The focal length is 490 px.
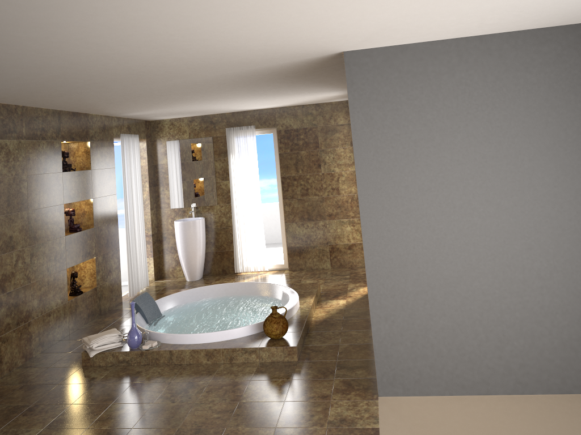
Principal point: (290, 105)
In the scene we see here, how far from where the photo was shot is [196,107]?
21.7ft

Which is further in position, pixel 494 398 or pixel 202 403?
pixel 202 403

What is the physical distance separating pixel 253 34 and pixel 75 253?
411 cm

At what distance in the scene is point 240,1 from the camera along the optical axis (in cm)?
232

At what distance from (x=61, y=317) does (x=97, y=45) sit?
383 centimetres

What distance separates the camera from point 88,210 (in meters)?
6.11

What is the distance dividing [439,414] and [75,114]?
4.89 metres

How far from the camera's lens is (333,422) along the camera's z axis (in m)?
3.20

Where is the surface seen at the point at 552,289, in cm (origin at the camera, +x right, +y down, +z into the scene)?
(179, 127, 335)

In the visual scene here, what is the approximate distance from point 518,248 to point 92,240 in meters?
4.83

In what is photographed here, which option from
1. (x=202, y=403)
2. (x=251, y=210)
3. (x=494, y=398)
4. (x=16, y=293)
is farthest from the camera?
(x=251, y=210)

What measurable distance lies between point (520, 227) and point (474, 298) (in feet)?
1.93

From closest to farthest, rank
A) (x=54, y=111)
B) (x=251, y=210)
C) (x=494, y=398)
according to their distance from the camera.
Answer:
(x=494, y=398), (x=54, y=111), (x=251, y=210)

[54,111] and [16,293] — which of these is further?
[54,111]

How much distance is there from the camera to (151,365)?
438 centimetres

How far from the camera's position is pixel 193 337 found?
4469 mm

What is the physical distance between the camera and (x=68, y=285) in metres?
5.92

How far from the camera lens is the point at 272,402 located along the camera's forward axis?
3.53 m

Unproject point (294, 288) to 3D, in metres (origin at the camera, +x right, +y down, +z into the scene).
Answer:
(0.05, 2.25, 6.01)

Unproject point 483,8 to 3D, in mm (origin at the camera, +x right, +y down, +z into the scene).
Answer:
(1120, -558, 2842)

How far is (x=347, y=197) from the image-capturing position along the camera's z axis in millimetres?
7378

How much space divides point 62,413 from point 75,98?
2.69 meters
